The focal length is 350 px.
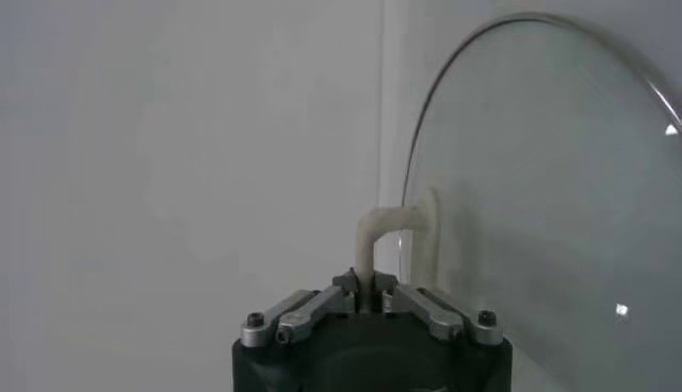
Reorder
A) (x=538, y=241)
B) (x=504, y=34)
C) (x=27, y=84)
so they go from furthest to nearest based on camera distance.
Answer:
1. (x=27, y=84)
2. (x=504, y=34)
3. (x=538, y=241)

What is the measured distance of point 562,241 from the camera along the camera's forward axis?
13.5cm

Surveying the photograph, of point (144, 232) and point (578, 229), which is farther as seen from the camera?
point (144, 232)

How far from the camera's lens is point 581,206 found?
12.6 centimetres

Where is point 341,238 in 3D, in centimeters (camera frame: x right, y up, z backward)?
(-0.2, -5.6, -48.8)

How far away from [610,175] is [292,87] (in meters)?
0.399

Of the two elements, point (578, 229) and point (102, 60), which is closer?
point (578, 229)

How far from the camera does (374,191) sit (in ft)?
1.592

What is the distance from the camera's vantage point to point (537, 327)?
0.494ft

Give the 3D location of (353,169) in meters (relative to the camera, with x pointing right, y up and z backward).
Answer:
(0.014, 0.037, -0.479)

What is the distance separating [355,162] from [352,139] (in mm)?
32

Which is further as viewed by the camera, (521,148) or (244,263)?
(244,263)

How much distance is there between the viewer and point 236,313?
1.579 feet

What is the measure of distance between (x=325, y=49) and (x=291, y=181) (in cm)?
17.8

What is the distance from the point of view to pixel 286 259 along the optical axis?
0.484 meters

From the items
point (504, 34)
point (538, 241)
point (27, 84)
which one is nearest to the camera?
point (538, 241)

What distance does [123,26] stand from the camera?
16.59 inches

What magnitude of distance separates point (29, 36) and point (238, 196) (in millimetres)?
302

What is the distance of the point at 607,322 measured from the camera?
4.54 inches

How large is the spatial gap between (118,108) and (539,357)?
494 mm

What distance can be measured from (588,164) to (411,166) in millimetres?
213

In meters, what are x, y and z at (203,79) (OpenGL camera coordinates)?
(-0.177, 0.149, -0.441)

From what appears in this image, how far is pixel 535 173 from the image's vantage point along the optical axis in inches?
5.94
